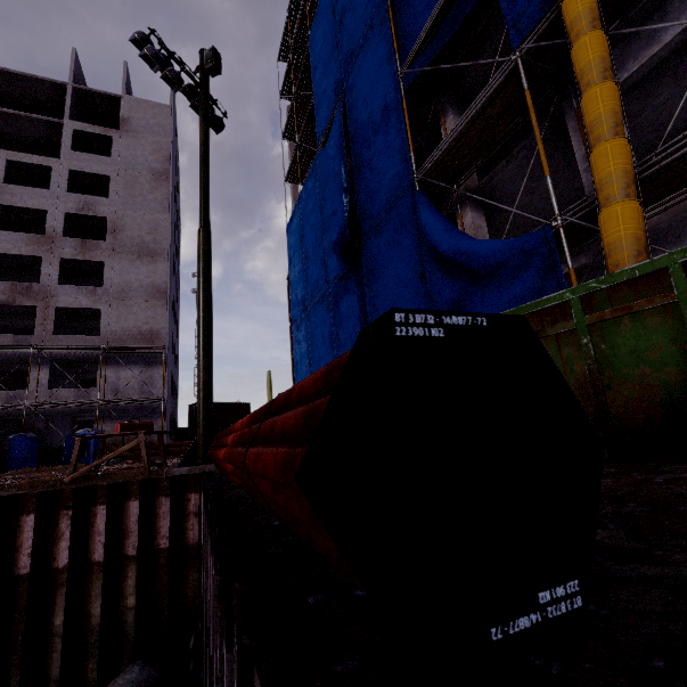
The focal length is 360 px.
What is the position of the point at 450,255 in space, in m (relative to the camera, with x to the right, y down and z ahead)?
(2.60, -2.11, 8.80)

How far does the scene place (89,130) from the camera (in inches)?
1262

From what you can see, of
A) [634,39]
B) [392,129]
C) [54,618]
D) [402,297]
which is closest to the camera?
[54,618]

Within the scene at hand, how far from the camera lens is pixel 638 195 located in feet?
20.7

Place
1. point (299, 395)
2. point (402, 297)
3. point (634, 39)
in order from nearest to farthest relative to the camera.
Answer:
point (299, 395) < point (634, 39) < point (402, 297)

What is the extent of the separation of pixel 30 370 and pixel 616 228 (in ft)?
104

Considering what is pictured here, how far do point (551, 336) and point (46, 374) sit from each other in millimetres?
32559

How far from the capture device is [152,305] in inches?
1186

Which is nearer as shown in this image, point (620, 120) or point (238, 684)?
point (238, 684)

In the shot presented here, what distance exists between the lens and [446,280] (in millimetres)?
9787

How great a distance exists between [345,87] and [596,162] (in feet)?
49.9

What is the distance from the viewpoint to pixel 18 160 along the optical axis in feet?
96.5

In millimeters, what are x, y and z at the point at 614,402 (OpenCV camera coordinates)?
(2521, 552, 3337)

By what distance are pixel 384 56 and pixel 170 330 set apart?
26991 mm

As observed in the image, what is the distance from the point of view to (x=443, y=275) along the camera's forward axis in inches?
392

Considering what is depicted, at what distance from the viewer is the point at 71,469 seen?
7.73 m

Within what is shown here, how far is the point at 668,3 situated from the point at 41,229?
1628 inches

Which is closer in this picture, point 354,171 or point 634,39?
point 634,39

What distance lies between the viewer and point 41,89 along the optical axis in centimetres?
3275

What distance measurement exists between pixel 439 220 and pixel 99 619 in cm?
1077

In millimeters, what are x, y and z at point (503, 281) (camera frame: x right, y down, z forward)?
(3457, -1323, 7852)

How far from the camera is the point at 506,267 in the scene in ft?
25.2

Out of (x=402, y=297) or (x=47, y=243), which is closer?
(x=402, y=297)
